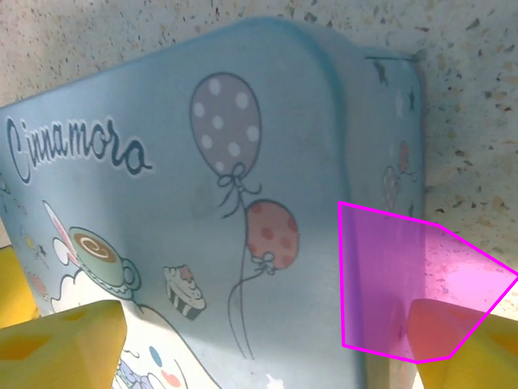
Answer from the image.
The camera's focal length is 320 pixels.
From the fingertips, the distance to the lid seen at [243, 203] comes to 5 cm.
